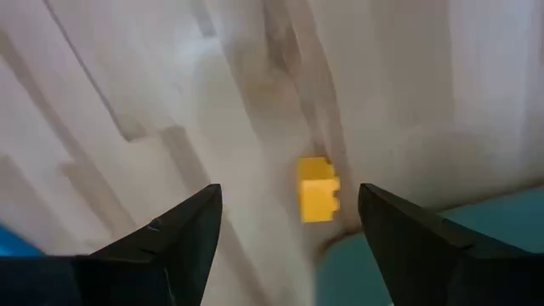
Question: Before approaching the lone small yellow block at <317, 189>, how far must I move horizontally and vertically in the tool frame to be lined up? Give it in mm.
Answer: The sideways and vertical offset from the gripper's axis to the lone small yellow block at <317, 189> is 18 mm to the right and 27 mm down.

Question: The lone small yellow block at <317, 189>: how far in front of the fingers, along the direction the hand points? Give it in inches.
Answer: In the pointing direction, the distance still to close between the jaws and the lone small yellow block at <317, 189> is 2.3 in.

